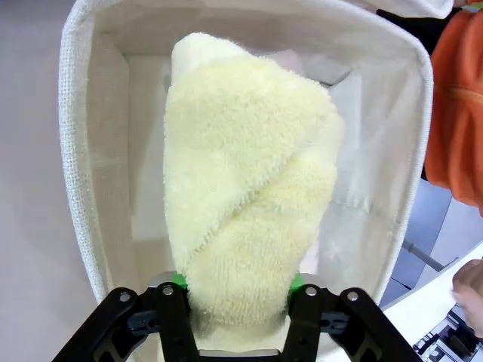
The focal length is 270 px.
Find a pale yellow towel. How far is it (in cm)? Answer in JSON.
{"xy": [253, 128], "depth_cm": 9.4}
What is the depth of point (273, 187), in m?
0.10
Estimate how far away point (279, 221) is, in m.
0.10
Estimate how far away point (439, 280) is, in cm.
72.9
